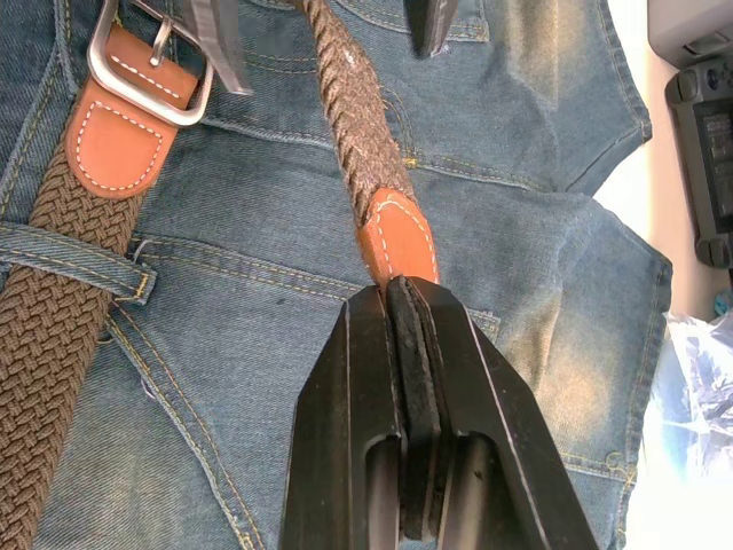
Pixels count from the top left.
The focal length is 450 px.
[INFO] true distance the spot at pixel (103, 75) to the spot at pixel (368, 347): 5.6 inches
[INFO] deeper of the spot at pixel (469, 245) and the spot at pixel (103, 75): The spot at pixel (469, 245)
[INFO] the spot at pixel (60, 217) depth: 6.0 inches
[INFO] farther item, the spot at pixel (368, 347) vs the spot at pixel (85, 437): The spot at pixel (85, 437)
[INFO] distance to the spot at pixel (276, 187) minus distance to the spot at pixel (88, 96): 2.3 inches
[INFO] range the spot at pixel (60, 217) to the spot at pixel (469, 245): 7.9 inches
